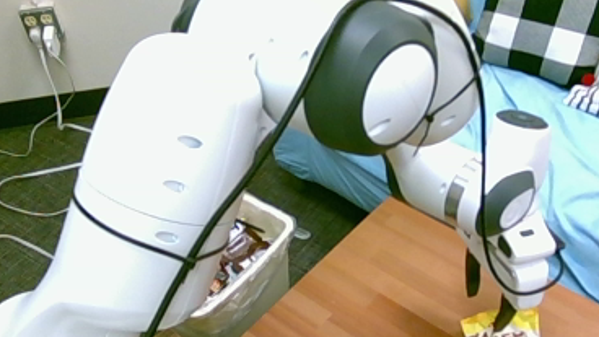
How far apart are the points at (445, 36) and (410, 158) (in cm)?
29.1
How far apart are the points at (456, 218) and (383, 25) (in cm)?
42.1
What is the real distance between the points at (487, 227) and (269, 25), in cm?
42.9
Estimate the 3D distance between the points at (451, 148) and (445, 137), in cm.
20.8
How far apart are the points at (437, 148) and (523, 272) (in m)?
0.205
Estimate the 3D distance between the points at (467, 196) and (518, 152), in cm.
8.7
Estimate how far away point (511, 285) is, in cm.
89.0
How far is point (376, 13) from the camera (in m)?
0.411
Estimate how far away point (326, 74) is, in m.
0.407
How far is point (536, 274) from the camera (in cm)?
85.7
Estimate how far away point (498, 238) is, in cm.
86.6
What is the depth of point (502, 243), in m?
0.864
